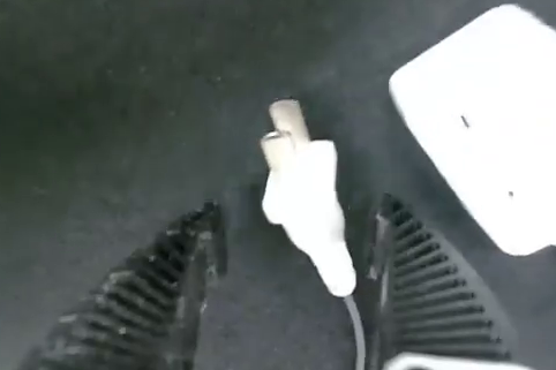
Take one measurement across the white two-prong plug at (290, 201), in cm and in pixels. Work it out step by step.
Real size ≈ 1.8 cm
Opposite edges: (262, 206), (337, 194)
Size in pixels = √((337 - 262)² + (206 - 194)²) = 76 px
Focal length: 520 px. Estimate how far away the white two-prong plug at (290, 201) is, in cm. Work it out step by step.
Depth = focal length · real size / size in pixels = 520 · 1.8 / 76 = 12.3 cm
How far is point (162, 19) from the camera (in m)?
0.113
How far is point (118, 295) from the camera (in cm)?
9.4
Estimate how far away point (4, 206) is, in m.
0.136
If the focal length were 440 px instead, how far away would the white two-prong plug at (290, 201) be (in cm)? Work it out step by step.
Depth = focal length · real size / size in pixels = 440 · 1.8 / 76 = 10.4 cm
